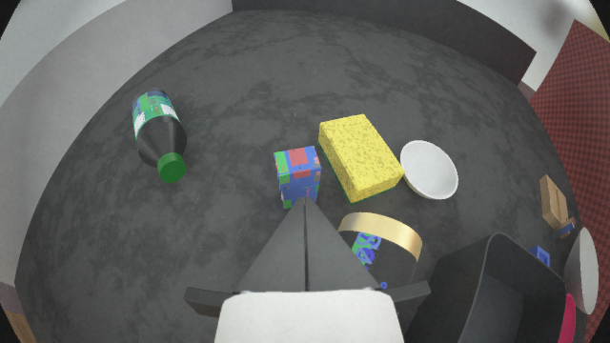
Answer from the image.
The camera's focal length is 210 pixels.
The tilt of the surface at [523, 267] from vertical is 0 degrees.
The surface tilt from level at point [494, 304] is 0 degrees.
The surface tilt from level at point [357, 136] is 0 degrees.
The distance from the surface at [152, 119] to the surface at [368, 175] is 23 cm.
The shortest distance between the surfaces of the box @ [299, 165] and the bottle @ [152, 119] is 10 cm.
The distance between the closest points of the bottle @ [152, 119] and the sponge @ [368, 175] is 15 cm.
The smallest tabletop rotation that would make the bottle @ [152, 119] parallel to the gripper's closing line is 51 degrees.
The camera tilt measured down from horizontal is 57 degrees.
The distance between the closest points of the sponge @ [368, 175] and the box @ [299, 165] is 3 cm.
